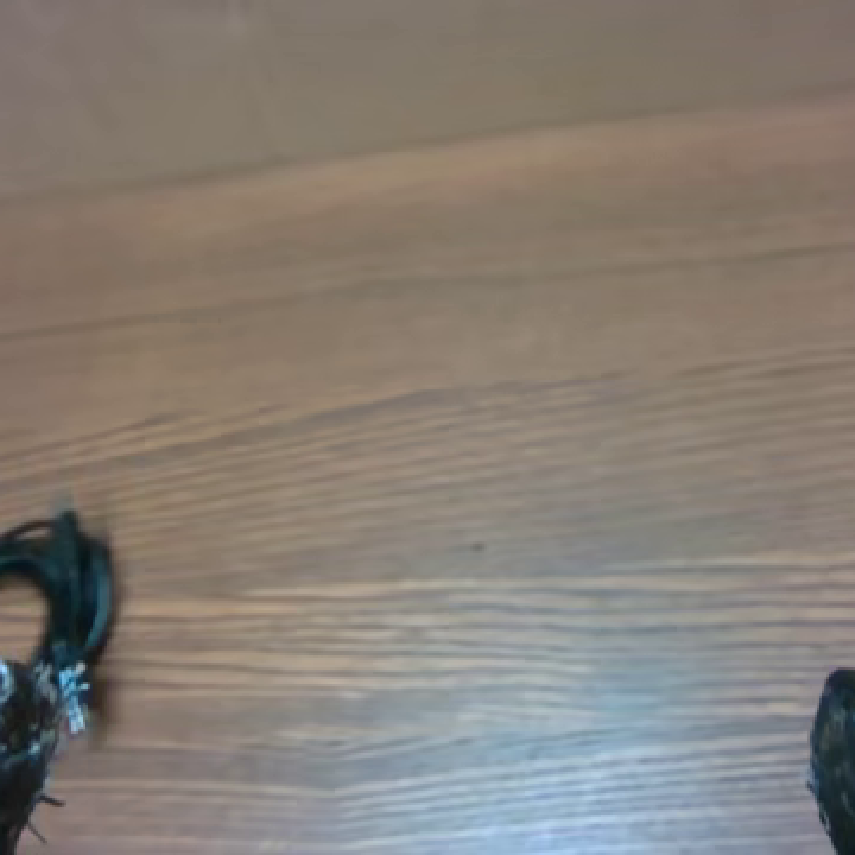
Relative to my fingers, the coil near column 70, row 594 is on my left.
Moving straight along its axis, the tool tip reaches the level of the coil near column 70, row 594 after twenty-three centimetres.
